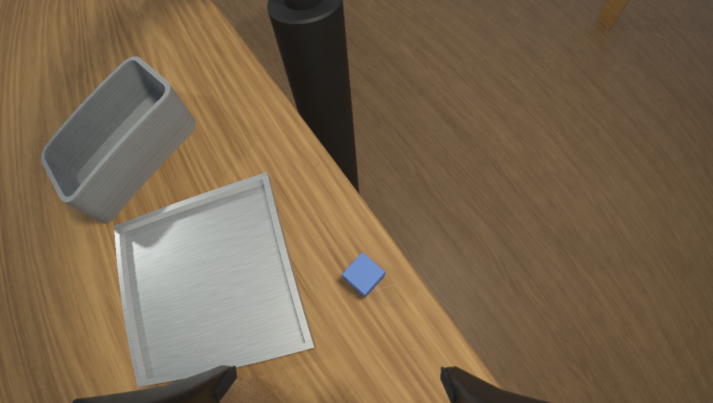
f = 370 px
What's the camera's distance to the spot at pixel <461, 159>? (Unit: inches) Reply in plain English.
=> The spot at pixel <461, 159> appears at a camera distance of 46.3 in.
What's the camera's distance to the bin seen at <106, 130>? (Unit: inches) Reply in plain English.
=> The bin seen at <106, 130> appears at a camera distance of 13.5 in.
What's the camera's distance to the tray seen at <209, 284>? (Unit: inches) Reply in plain English.
=> The tray seen at <209, 284> appears at a camera distance of 11.4 in.
What's the camera's distance to the block seen at <363, 274>? (Unit: inches) Reply in plain English.
=> The block seen at <363, 274> appears at a camera distance of 10.6 in.
What's the camera's distance to the spot at pixel <652, 150>? (Unit: inches) Reply in plain English.
=> The spot at pixel <652, 150> appears at a camera distance of 46.1 in.
What's the camera's distance to the spot at pixel <555, 299>? (Unit: inches) Reply in plain English.
=> The spot at pixel <555, 299> appears at a camera distance of 39.3 in.
Find the distance between the bin seen at <106, 130> and the spot at pixel <37, 7>. (Unit: inches) Reply in plain English.
=> The 3D distance between the bin seen at <106, 130> and the spot at pixel <37, 7> comes to 21.5 in.
